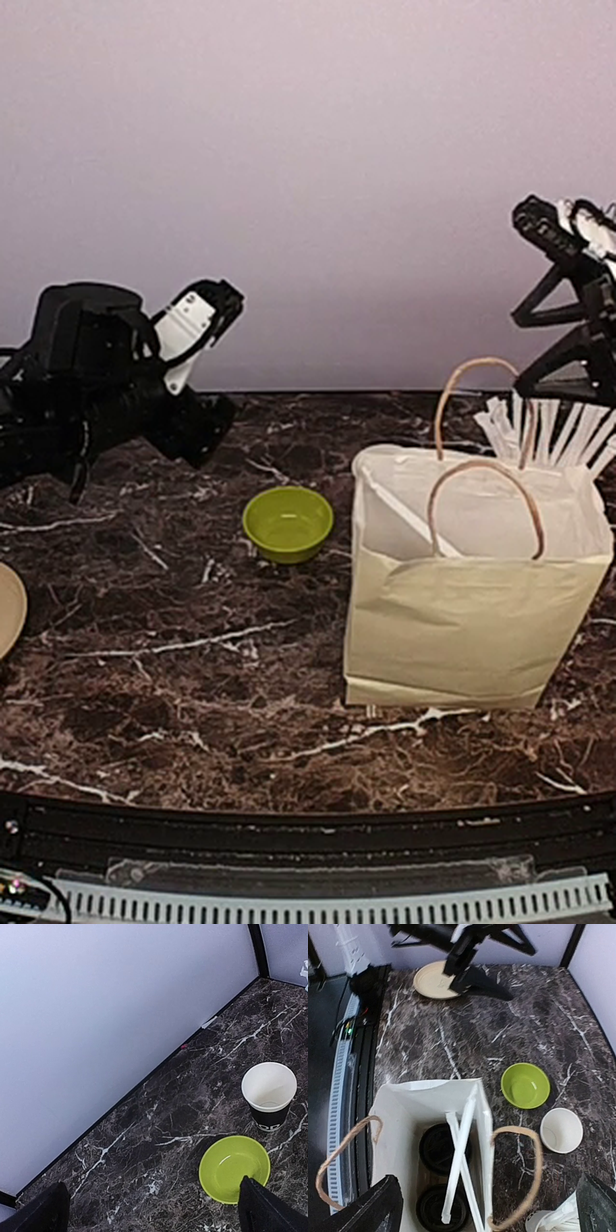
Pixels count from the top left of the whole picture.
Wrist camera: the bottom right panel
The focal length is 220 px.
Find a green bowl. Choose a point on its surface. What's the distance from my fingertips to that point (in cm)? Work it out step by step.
Where the fingertips would meet: at (490, 1190), depth: about 9.4 cm
Green bowl: at (525, 1085), depth: about 53.2 cm
Ahead = object depth - fingertip depth = 53.2 - 9.4 = 43.8 cm
Right of the fingertips: about 8.8 cm
Down from the fingertips: about -3.4 cm
Total distance = sqrt(ahead^2 + right^2 + down^2) = sqrt(43.8^2 + 8.8^2 + (-3.4)^2) = 44.8 cm
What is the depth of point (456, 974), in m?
0.26
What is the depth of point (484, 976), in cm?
25.1
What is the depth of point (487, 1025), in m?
0.62
